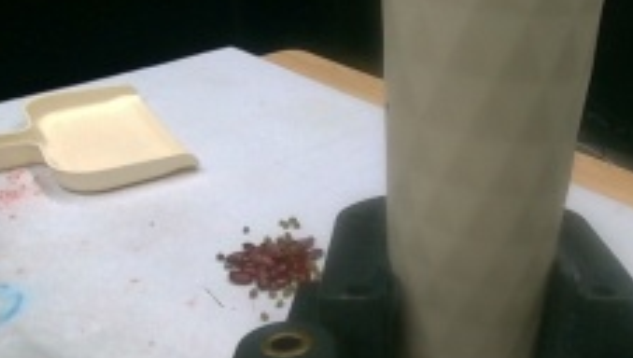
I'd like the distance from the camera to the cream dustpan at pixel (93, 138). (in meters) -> 0.563
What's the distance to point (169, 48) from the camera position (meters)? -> 1.442
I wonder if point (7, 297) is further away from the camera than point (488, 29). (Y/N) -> Y
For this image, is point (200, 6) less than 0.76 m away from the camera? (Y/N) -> N
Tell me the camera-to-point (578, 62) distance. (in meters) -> 0.064
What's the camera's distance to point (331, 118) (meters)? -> 0.596
